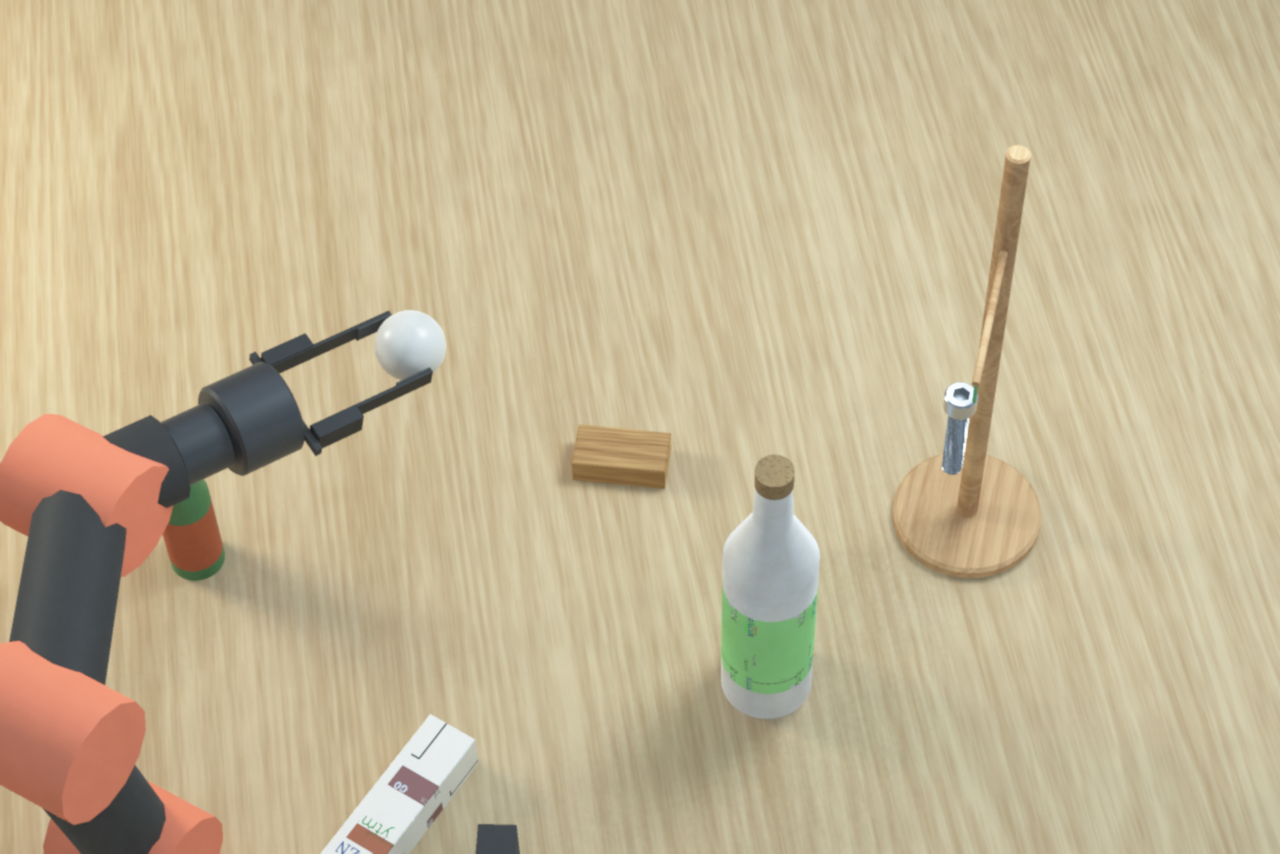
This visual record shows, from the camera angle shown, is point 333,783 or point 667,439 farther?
point 667,439

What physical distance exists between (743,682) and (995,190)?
0.630 metres

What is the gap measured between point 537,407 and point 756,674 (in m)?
0.381

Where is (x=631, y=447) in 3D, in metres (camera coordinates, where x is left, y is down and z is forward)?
(0.007, 0.018, 2.335)

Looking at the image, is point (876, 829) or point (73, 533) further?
point (876, 829)

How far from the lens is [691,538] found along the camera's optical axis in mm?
2310

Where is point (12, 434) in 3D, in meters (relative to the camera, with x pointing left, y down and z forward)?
(0.565, 0.007, 2.390)

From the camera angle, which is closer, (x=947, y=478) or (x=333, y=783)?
(x=333, y=783)

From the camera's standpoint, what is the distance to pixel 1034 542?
2.292m

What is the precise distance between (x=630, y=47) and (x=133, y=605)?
0.785m

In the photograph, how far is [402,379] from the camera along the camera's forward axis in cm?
210.1

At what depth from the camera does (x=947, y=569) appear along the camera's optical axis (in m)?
2.273

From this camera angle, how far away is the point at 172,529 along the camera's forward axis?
7.321 ft

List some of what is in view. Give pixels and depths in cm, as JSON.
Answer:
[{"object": "bottle", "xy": [769, 600], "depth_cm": 205.6}, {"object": "block", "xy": [621, 456], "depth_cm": 233.0}]

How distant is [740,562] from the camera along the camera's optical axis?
2050 mm

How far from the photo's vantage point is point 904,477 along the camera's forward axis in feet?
7.646

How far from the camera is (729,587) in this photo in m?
2.076

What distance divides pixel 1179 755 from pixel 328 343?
77.0 centimetres
